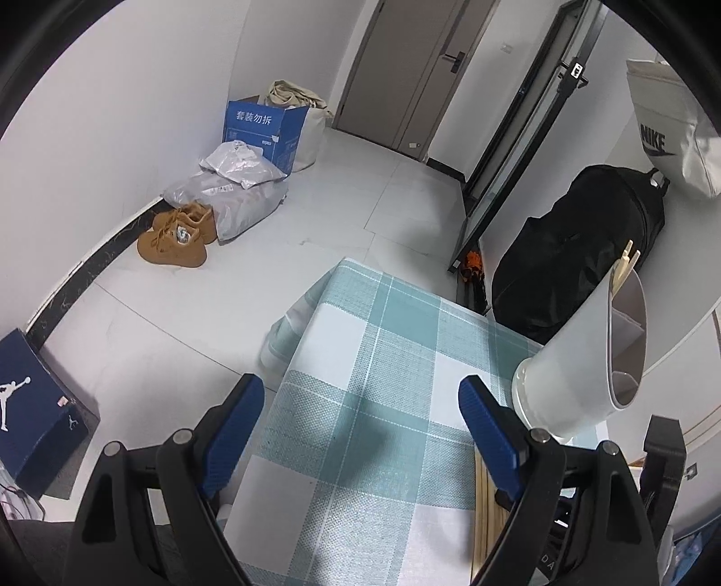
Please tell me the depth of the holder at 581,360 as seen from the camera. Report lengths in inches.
Roughly 6.8 inches.
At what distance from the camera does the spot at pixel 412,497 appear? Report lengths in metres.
Roughly 0.163 metres.
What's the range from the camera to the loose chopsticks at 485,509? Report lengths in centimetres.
Estimated at 16.3 centimetres.
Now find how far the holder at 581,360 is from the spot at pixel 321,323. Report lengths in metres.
roughly 0.226 metres
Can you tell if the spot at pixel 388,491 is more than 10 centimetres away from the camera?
yes
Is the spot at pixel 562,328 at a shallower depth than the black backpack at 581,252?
yes
